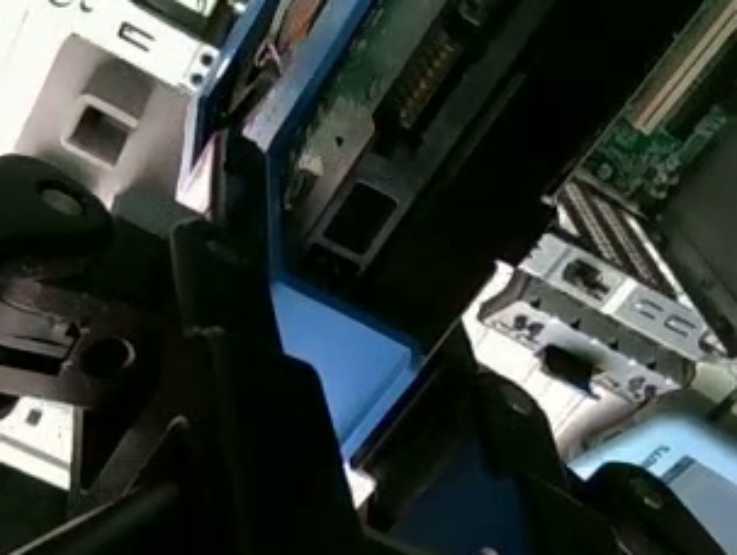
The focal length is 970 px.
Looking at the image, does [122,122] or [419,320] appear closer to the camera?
[419,320]

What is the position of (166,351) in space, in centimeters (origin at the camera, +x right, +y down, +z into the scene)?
(-2.2, 0.8, 10.3)

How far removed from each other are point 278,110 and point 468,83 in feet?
0.148

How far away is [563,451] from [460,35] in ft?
1.670

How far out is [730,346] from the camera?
0.386 metres

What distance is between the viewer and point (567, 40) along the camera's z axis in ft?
0.404

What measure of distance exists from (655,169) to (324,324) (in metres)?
0.401

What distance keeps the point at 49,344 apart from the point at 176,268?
17mm

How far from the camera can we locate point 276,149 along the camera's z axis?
6.19 inches

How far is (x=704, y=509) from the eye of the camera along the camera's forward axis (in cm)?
60.2

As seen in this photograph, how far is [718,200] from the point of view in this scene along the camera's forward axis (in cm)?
45.9

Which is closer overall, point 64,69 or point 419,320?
point 419,320

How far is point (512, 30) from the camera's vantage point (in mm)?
123

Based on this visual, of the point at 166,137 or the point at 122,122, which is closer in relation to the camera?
the point at 122,122

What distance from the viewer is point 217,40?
11.87 inches

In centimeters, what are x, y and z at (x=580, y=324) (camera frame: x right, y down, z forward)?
(8.5, 2.0, 40.5)

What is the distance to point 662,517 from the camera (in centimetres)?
12.3

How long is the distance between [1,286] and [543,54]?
2.81 inches

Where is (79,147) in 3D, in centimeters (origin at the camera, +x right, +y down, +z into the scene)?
(-13.6, -6.1, 44.1)

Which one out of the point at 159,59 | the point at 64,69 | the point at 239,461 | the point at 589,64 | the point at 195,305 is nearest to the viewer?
the point at 239,461

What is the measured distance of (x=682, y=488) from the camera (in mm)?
589

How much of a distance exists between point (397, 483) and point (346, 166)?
44 millimetres

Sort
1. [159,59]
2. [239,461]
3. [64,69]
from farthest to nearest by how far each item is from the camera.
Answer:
[64,69], [159,59], [239,461]
